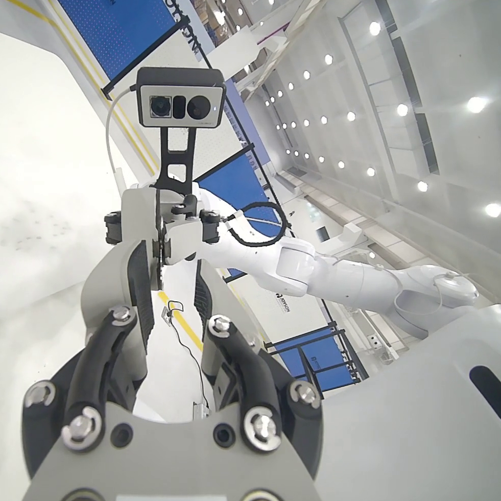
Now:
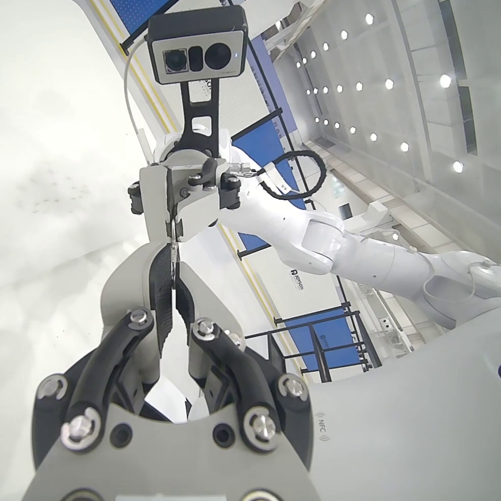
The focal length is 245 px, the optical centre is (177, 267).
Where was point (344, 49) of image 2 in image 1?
[307, 88]
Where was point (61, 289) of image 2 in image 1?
[43, 323]
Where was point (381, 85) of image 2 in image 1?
[344, 117]
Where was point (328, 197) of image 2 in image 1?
[305, 221]
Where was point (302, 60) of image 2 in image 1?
[270, 99]
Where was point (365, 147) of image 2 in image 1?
[334, 174]
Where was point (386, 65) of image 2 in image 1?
[347, 99]
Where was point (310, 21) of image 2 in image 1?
[275, 64]
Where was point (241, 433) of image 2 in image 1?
on the gripper
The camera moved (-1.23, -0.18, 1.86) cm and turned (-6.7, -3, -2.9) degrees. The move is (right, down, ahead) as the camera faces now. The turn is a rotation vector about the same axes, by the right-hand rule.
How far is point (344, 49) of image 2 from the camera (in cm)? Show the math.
Match in image 1: (307, 88)
Lens distortion: too large to triangulate
Depth ≈ 428.5 cm
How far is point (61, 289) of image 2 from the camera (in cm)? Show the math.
Match in image 1: (43, 323)
Lens distortion: small
Corrected for the turn = (43, 323) rotated by (6.7, 3, 2.9) degrees = (60, 286)
Shift in y = 286 − 289 = -3 px, too small to triangulate
Depth ≈ 27.8 cm
